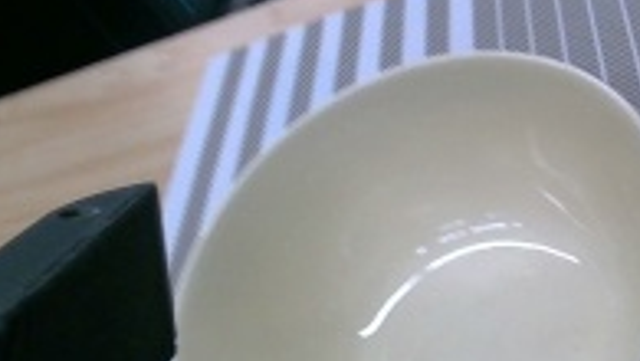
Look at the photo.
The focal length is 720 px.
Depth to the point at [277, 319], please. Tell me briefly. The point at [277, 319] sits about 7.9 inches away.
Ranking the point at [77, 162] and the point at [562, 188] by distance from the camera, which comes out farther? Tell me briefly. That's the point at [77, 162].
Range to the point at [425, 54]? Tell me briefly. Approximately 12.1 inches.
